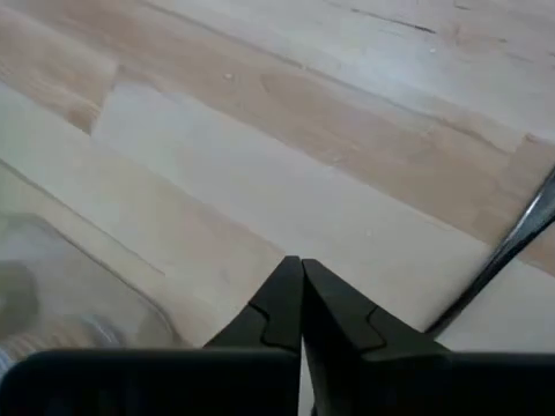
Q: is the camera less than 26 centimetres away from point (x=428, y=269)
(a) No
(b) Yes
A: (b)
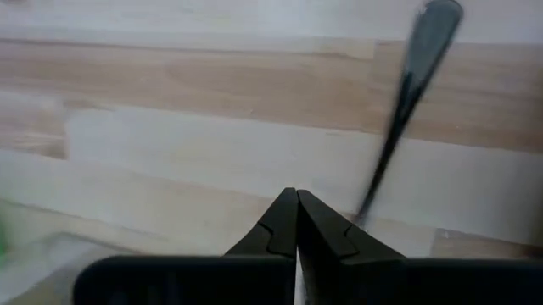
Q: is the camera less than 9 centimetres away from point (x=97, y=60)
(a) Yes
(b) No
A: (b)
